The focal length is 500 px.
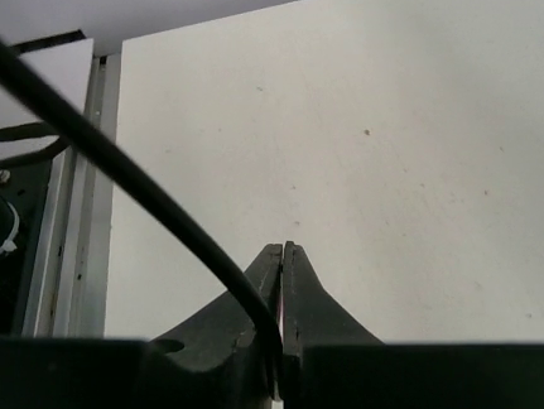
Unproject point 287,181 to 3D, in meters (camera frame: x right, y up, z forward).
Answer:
(0.012, 0.018, 0.373)

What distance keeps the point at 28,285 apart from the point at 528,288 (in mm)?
323

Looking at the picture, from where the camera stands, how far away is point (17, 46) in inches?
23.01

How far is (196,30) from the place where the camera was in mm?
555

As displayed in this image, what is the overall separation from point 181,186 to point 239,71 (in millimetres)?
156

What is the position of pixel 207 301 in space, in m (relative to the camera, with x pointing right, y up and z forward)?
(-0.040, -0.061, 0.314)

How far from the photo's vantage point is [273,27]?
1.744ft

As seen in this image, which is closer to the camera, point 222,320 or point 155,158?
point 222,320

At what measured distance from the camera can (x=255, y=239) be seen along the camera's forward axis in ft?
1.12

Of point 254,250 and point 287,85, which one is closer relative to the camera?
point 254,250

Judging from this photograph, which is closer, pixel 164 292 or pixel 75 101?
pixel 164 292

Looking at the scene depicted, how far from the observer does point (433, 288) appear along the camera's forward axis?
0.29 metres

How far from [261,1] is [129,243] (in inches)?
14.34

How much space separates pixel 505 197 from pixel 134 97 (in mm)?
345

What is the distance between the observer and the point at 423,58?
448 mm

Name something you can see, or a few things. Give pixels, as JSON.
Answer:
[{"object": "thin dark cable", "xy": [87, 133]}]

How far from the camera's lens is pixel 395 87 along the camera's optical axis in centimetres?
42.6

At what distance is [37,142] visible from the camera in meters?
0.46
